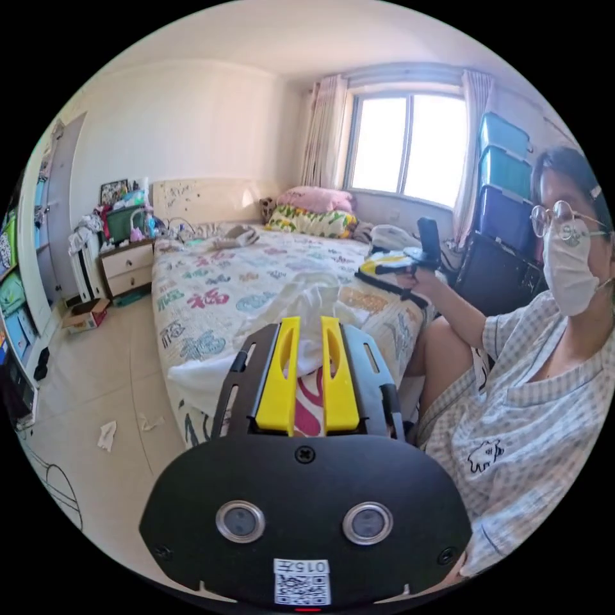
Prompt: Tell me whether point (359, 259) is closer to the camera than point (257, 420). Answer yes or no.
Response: no

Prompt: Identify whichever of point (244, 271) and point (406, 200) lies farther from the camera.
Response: point (406, 200)

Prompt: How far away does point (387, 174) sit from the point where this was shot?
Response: 1821 millimetres

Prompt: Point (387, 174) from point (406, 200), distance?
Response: 523 millimetres

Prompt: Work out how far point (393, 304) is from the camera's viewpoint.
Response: 577 millimetres

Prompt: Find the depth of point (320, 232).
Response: 1797 millimetres

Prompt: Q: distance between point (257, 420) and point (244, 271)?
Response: 707 millimetres

